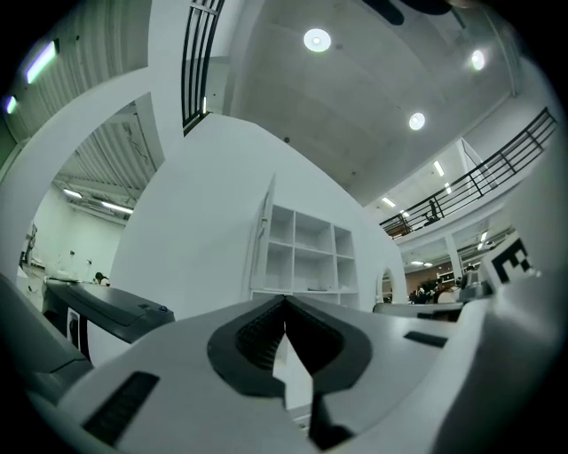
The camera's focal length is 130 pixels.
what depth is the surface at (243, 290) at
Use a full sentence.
Looking through the camera, the surface at (243, 290) is about 96.2 centimetres away.

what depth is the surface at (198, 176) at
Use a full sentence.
Looking through the camera, the surface at (198, 176) is about 119.7 centimetres away.

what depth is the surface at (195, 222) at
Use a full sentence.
Looking through the camera, the surface at (195, 222) is about 102.0 centimetres away.

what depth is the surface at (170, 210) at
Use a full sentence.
Looking through the camera, the surface at (170, 210) is about 96.5 centimetres away.

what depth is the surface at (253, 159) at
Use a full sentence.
Looking through the camera, the surface at (253, 159) is about 158.8 centimetres away.

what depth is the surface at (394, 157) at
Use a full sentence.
Looking through the camera, the surface at (394, 157) is about 396.2 centimetres away.

